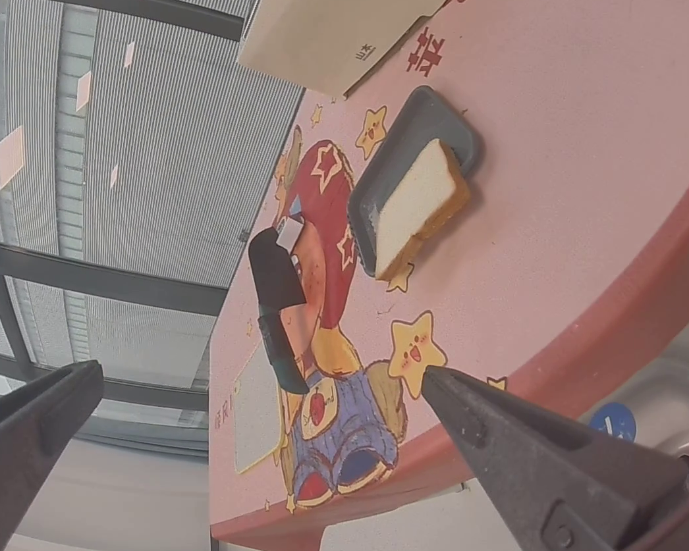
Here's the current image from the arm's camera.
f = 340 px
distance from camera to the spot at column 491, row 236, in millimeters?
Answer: 227 mm
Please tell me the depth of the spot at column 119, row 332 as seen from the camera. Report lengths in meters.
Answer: 2.044 m
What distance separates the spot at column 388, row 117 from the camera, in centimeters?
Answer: 34.3 cm
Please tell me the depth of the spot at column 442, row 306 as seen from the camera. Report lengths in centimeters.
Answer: 26.0 cm
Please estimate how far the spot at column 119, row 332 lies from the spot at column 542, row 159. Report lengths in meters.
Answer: 2.518 m
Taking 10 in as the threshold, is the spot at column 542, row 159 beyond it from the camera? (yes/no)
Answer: no
